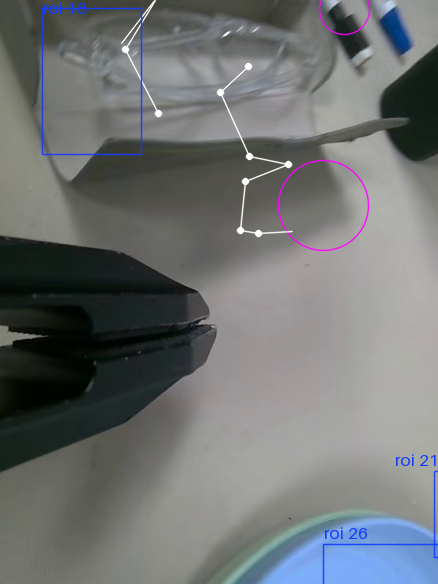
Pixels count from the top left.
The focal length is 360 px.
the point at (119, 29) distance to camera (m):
0.15
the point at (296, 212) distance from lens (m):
0.19
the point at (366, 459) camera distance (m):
0.17
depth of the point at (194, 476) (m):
0.13
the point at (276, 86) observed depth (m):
0.18
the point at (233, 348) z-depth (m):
0.15
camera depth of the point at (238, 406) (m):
0.15
